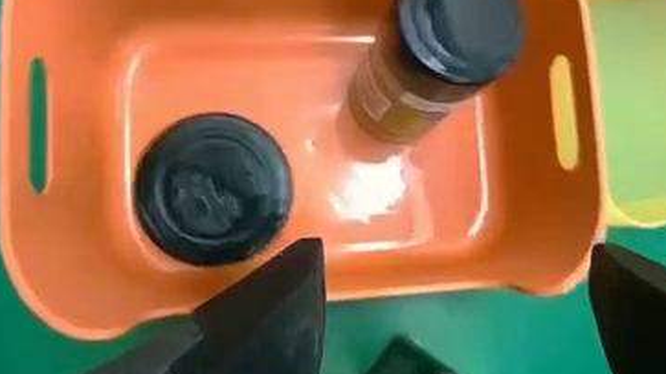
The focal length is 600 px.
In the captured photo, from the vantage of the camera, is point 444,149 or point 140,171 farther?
point 444,149

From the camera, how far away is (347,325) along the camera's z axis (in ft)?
0.936

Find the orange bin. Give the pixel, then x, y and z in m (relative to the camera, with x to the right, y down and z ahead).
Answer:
(61, 252), at (-0.094, 0.022, 0.221)

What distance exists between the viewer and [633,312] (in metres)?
0.084

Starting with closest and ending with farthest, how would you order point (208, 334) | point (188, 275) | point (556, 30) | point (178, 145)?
point (208, 334)
point (178, 145)
point (556, 30)
point (188, 275)

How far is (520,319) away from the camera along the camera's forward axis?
0.964ft

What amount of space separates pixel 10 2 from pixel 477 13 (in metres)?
0.150

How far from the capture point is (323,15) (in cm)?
28.2

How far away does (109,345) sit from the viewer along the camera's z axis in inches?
10.87

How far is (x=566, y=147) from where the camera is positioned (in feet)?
0.781

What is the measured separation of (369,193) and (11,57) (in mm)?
154

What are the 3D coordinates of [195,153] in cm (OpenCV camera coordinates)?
(-3.8, -1.0, 17.4)

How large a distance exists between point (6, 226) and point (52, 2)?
81 mm

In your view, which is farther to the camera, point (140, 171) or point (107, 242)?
point (107, 242)

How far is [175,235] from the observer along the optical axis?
17.3 centimetres

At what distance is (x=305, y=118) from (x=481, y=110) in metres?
0.088

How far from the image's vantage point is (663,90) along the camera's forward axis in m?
0.310

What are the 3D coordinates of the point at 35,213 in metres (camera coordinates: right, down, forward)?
(-0.097, 0.009, 0.210)
